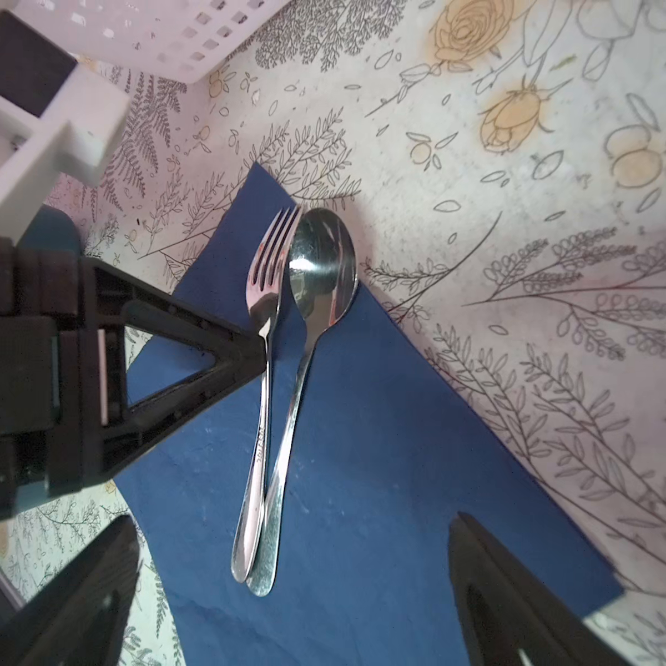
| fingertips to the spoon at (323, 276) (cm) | 9.4 |
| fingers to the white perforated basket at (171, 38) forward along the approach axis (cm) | 16.6 |
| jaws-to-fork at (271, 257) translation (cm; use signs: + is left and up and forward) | (0.8, 3.5, 10.6) |
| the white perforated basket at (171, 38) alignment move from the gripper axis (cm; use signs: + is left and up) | (5.8, 12.3) |
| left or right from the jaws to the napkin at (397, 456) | right |
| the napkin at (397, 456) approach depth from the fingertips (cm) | 4.1 |
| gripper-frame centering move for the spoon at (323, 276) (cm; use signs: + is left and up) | (-1.4, 3.4) |
